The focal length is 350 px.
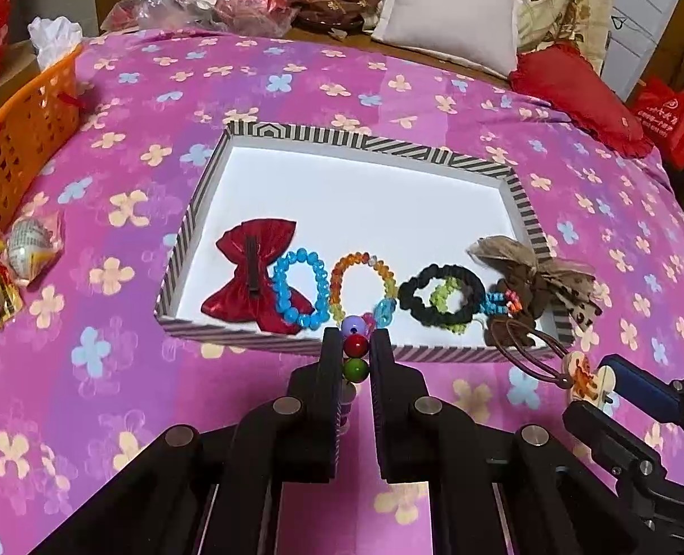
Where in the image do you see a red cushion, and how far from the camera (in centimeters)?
[577, 97], 61.2 centimeters

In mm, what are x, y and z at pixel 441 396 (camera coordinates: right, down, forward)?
(75, 91, 246)

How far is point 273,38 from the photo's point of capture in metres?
0.596

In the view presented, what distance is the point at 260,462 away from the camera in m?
0.063

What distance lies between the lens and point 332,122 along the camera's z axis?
413mm

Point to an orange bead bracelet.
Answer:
(363, 277)

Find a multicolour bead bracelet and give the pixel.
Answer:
(356,346)

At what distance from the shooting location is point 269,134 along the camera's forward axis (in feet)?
1.113

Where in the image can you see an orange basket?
(1,153)

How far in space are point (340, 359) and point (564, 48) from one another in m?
1.139

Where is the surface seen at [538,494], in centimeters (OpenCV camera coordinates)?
(3.7, 4.2, 4.9)

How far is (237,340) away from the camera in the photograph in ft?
0.746

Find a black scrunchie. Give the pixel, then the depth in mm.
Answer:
(442, 295), 285 mm

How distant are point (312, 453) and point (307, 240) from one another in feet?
0.791

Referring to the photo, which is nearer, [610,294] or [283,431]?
[283,431]

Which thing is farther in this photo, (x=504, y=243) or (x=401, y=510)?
(x=504, y=243)

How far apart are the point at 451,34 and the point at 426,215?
0.673m

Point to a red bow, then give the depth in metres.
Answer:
(256, 277), 0.252 metres

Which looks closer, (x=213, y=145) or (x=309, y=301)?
(x=309, y=301)

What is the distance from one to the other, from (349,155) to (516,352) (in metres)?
0.259

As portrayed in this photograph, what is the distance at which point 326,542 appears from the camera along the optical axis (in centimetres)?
17.7

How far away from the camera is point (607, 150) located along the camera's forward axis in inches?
22.50

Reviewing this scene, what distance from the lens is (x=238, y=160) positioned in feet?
1.113
